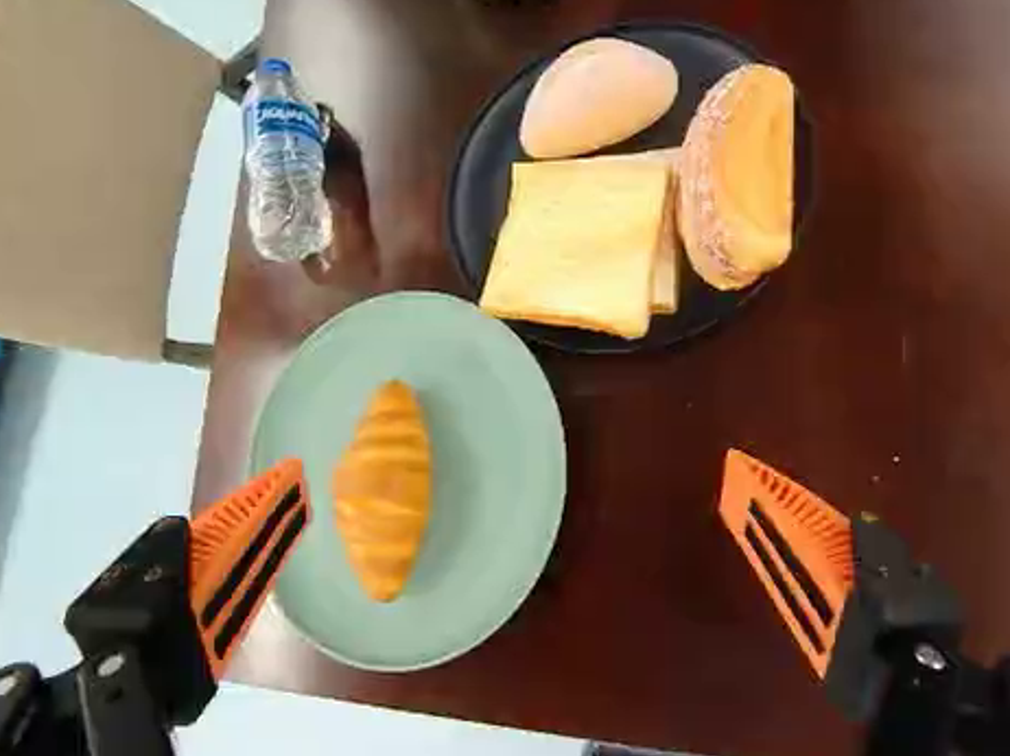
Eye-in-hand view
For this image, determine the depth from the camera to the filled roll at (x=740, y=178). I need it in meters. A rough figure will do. 0.29 m.
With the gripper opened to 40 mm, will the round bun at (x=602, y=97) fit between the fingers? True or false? False.
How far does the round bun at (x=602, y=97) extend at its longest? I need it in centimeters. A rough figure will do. 11 cm.
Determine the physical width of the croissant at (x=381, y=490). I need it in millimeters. 67 mm.
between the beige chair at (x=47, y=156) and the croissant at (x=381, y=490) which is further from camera The beige chair.
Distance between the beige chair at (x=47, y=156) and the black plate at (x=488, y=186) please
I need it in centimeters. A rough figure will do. 62 cm.
